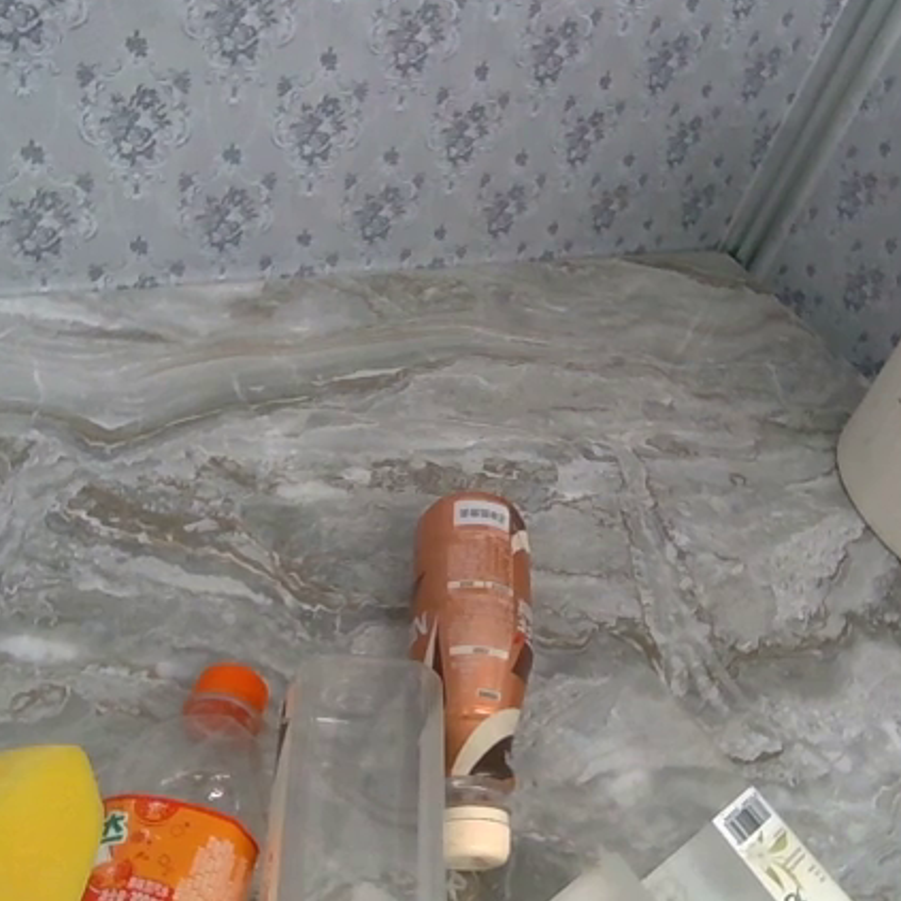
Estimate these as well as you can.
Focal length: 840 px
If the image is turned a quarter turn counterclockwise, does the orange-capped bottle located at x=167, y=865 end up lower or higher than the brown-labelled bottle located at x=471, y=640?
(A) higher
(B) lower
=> B
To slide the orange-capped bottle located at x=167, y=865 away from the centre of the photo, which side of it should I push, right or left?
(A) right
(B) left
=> A
